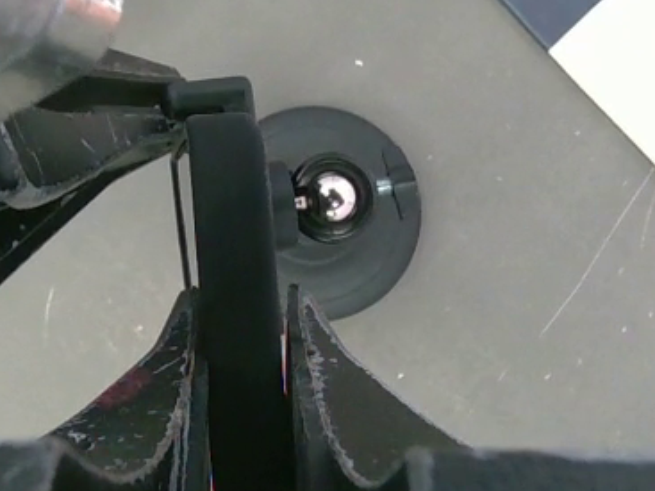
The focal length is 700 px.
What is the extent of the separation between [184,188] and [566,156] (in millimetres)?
205

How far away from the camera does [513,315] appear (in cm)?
38.3

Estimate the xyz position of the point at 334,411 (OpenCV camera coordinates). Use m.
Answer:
(0.001, 0.020, 0.085)

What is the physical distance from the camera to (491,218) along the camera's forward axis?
14.97 inches

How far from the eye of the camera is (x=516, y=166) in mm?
379

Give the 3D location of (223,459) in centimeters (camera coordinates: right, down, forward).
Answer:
(-1.5, 3.2, 10.4)

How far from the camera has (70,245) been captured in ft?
1.21

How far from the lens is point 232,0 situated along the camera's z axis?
367mm

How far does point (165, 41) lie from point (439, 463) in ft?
1.20

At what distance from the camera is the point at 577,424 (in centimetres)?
38.7

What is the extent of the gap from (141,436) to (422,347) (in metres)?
0.32

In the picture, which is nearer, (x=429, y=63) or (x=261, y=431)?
(x=261, y=431)

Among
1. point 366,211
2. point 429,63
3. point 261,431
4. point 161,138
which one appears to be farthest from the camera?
point 429,63

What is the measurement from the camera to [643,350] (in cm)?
38.8

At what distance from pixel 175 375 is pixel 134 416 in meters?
0.01

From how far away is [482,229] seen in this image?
1.247 ft

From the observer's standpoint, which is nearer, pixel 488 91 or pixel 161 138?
pixel 161 138

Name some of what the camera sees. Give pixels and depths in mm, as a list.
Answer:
- phone stand (379, 263): 367 mm
